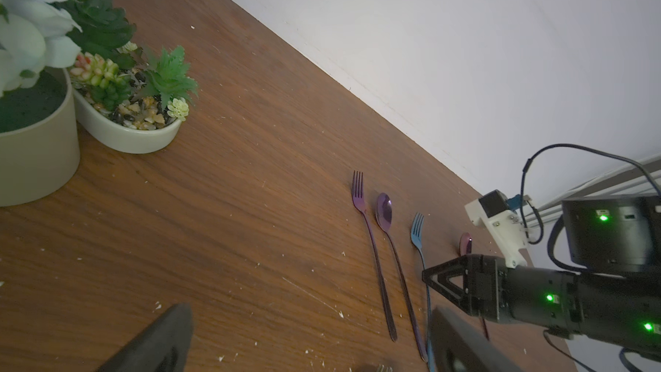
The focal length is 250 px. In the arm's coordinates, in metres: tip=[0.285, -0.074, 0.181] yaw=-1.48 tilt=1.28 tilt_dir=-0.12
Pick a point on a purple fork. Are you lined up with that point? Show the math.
Purple fork: at (357, 179)
Going straight down, the gripper lands at: (185, 360)
Offset right in the picture: about 0.213 m
Offset up in the picture: about 0.259 m
Picture right, in the arm's axes = (cos(yaw), sin(yaw)) = (cos(-1.48), sin(-1.48)) = (0.091, -0.996)
Picture up, in the arm's axes = (-sin(yaw), cos(yaw)) = (0.996, 0.091)
Move = offset right * picture right + offset up * picture up = 0.213 * (0.091, -0.996) + 0.259 * (0.996, 0.091) = (0.277, -0.189) m
Target = tip + move = (0.285, -0.074) + (0.277, -0.189) = (0.562, -0.263) m
Distance to move = sqrt(0.277^2 + (-0.189)^2) = 0.335 m
Lined up (within 0.02 m)? 0.335 >= 0.02, so no
